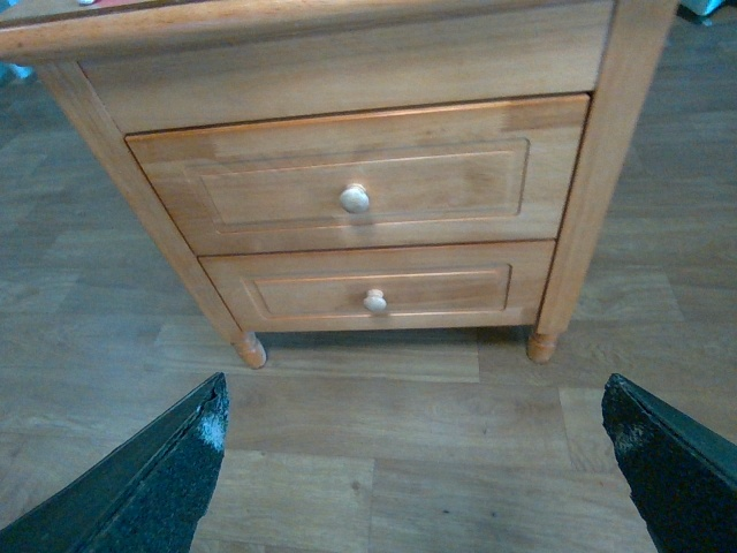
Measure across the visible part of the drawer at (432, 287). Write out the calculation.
Physical span ≈ 37.5 cm
Edge pixels: (223, 297), (545, 282)
Span in the image = √((545 − 223)² + (297 − 282)²) = 322 px
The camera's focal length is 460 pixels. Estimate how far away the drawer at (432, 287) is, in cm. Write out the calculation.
Depth = focal length × physical span / span in the image = 460 × 37.5 / 322 = 53.6 cm
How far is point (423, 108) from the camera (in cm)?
35.4
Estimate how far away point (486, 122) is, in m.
0.356
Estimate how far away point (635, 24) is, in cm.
29.3
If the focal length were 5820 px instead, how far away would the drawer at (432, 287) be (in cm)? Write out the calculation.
Depth = focal length × physical span / span in the image = 5820 × 37.5 / 322 = 677.8 cm
